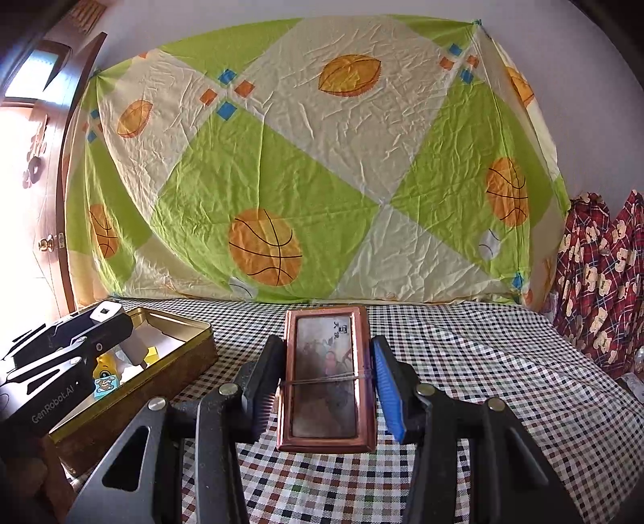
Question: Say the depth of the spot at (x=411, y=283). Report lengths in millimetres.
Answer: Approx. 486 mm

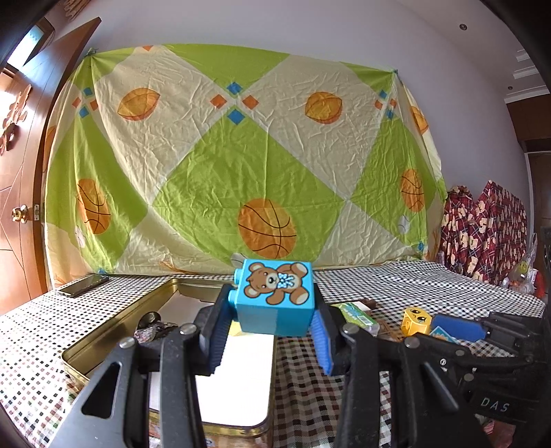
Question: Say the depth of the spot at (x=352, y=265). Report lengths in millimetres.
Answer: Approx. 613 mm

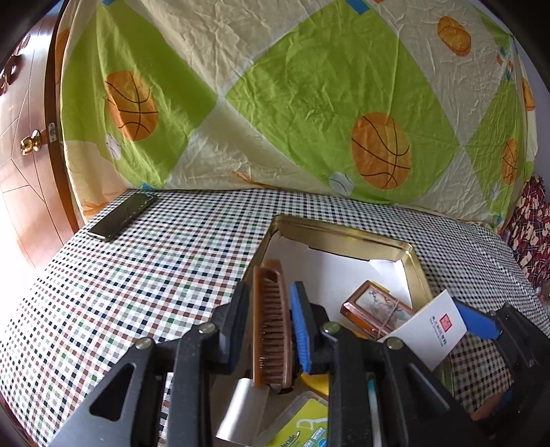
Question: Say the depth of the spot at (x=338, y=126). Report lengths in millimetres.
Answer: Approx. 330 mm

